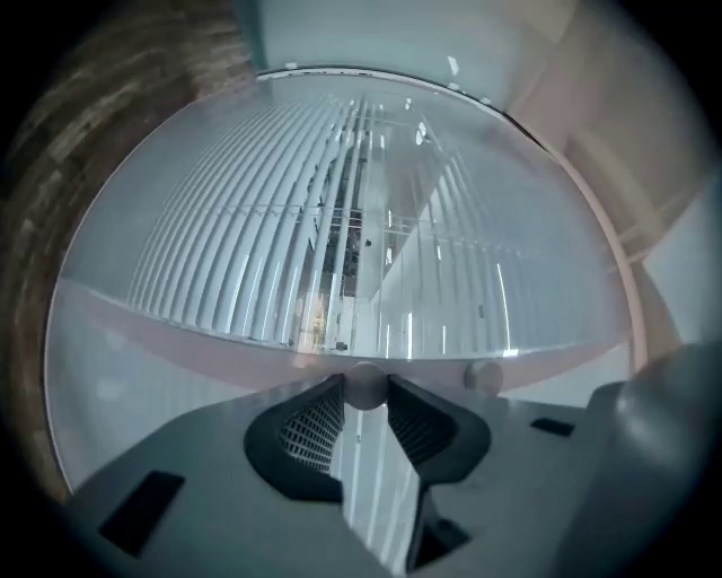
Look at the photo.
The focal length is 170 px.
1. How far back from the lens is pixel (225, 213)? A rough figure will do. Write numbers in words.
Fifteen centimetres.
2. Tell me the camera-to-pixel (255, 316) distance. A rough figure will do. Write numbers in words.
Twelve centimetres.
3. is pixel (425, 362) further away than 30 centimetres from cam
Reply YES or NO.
NO.
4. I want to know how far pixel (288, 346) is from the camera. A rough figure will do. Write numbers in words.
Twelve centimetres.
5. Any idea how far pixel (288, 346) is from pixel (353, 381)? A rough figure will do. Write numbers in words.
Five centimetres.
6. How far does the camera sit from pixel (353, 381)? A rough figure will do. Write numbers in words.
Eleven centimetres.
